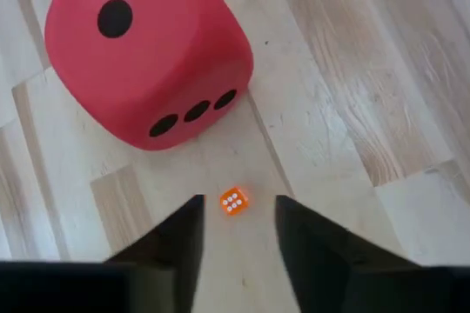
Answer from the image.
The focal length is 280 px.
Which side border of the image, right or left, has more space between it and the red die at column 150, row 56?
right

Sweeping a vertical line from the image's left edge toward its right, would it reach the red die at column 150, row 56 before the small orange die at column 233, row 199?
yes

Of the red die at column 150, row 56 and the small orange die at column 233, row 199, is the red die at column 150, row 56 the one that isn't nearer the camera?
no

